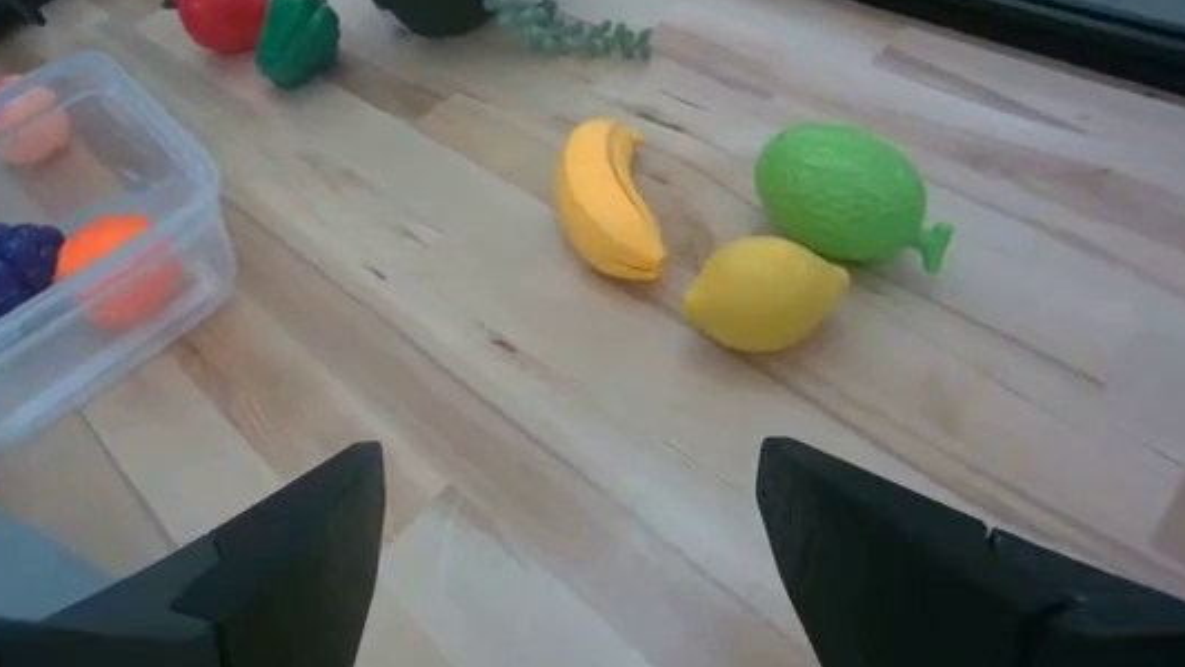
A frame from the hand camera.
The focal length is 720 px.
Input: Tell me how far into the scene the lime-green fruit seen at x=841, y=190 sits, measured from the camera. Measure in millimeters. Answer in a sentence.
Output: In camera coordinates, the lime-green fruit seen at x=841, y=190 has a depth of 278 millimeters.
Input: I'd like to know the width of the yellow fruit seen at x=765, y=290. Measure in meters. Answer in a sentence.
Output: To grasp the yellow fruit seen at x=765, y=290, the gripper must open about 0.046 meters.
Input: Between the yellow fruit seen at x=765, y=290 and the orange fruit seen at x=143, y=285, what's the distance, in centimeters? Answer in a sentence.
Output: Taking depth into account, the yellow fruit seen at x=765, y=290 and the orange fruit seen at x=143, y=285 are 24.3 centimeters apart.
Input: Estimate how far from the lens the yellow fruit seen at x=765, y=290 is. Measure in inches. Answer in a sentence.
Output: The camera is separated from the yellow fruit seen at x=765, y=290 by 10.3 inches.
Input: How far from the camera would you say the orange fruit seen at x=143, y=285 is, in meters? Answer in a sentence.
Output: The orange fruit seen at x=143, y=285 has a depth from the camera of 0.291 meters.
